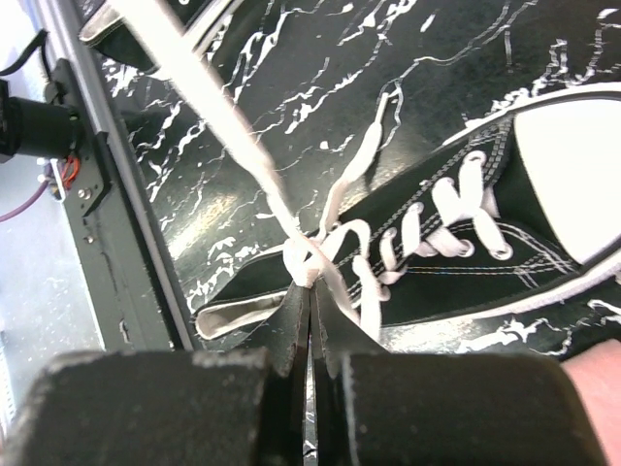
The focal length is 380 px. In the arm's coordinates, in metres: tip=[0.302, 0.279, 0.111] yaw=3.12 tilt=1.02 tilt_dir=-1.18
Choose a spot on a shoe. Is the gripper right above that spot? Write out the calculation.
Shoe: at (503, 225)
Spot straight below the gripper: (352, 279)
Error right in the picture ≈ 0.063 m
Error up in the picture ≈ 0.023 m
Picture right, in the arm's axes = (cos(yaw), sin(yaw)) = (cos(3.12), sin(3.12)) = (-1.000, 0.022)
Picture up, in the arm's axes = (-sin(yaw), cos(yaw)) = (-0.022, -1.000)
Move = error right × picture right + error up × picture up = 0.063 × (-1.000, 0.022) + 0.023 × (-0.022, -1.000) = (-0.064, -0.022) m
Target = tip + move = (0.302, 0.279) + (-0.064, -0.022) = (0.238, 0.257) m
Length of the move = √((-0.064)² + (-0.022)²) = 0.068 m
Lined up (within 0.02 m)? 0.068 ≥ 0.02, so no
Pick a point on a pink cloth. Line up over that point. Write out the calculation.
Pink cloth: at (594, 371)
Spot straight below the gripper: (352, 279)
Error right in the picture ≈ 0.094 m
Error up in the picture ≈ -0.040 m
Picture right, in the arm's axes = (cos(yaw), sin(yaw)) = (cos(3.12), sin(3.12)) = (-1.000, 0.022)
Picture up, in the arm's axes = (-sin(yaw), cos(yaw)) = (-0.022, -1.000)
Move = error right × picture right + error up × picture up = 0.094 × (-1.000, 0.022) + (-0.040) × (-0.022, -1.000) = (-0.093, 0.042) m
Target = tip + move = (0.302, 0.279) + (-0.093, 0.042) = (0.209, 0.321) m
Length of the move = √((-0.093)² + 0.042²) = 0.102 m
Lined up before the move (within 0.02 m)? 0.102 ≥ 0.02, so no
